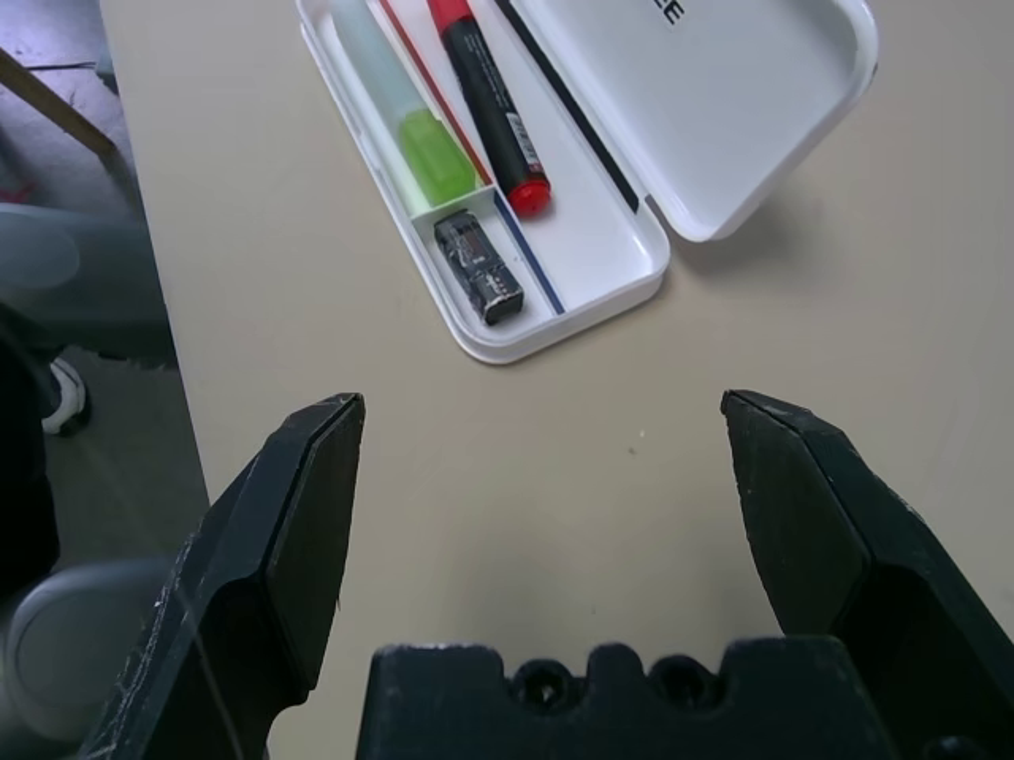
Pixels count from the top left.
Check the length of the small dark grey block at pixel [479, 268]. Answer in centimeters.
4.6 cm.
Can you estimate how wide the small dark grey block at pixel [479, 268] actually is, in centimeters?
1.8 cm.
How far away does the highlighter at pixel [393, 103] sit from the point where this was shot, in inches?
10.3 in.
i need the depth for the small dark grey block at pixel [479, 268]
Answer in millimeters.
234 mm.
